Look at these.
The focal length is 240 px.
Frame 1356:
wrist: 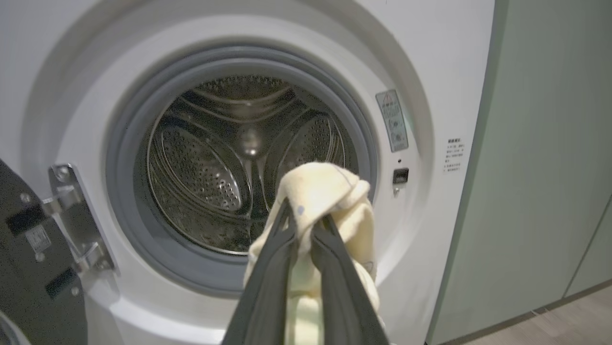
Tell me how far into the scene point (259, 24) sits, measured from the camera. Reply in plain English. Close to 8.7 in.
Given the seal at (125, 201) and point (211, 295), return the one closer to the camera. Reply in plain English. It's the seal at (125, 201).
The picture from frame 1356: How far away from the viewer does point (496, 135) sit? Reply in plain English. Around 11.9 in.
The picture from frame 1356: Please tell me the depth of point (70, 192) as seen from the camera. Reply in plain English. 9.3 in from the camera.
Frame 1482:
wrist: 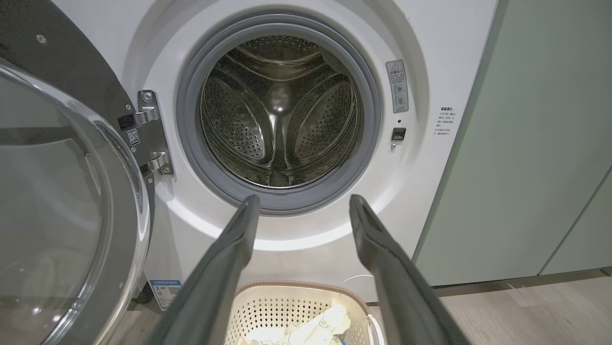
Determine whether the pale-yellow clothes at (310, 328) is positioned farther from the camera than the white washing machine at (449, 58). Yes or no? yes
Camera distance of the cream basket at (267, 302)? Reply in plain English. Estimated at 20.2 in.
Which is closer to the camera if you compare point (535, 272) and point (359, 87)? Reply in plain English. The nearer one is point (359, 87).
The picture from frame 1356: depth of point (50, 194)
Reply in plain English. The camera is 9.2 in from point (50, 194).
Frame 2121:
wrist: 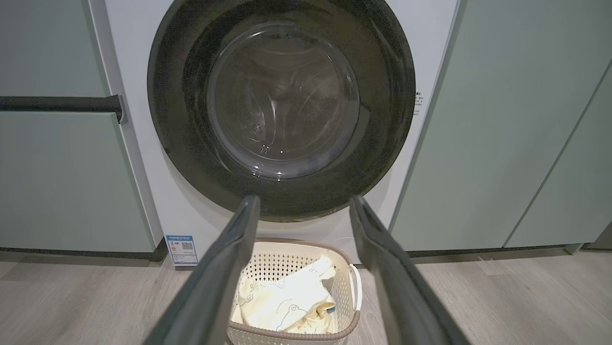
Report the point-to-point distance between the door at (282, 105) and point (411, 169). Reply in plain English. Roughly 12.9 in in a straight line.
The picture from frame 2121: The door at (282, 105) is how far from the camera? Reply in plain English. Around 18.6 in.
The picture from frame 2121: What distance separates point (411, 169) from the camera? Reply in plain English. Maybe 21.3 in.
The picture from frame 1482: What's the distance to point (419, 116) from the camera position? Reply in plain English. About 14.6 in.
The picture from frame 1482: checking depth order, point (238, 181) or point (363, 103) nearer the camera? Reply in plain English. The nearer one is point (363, 103).
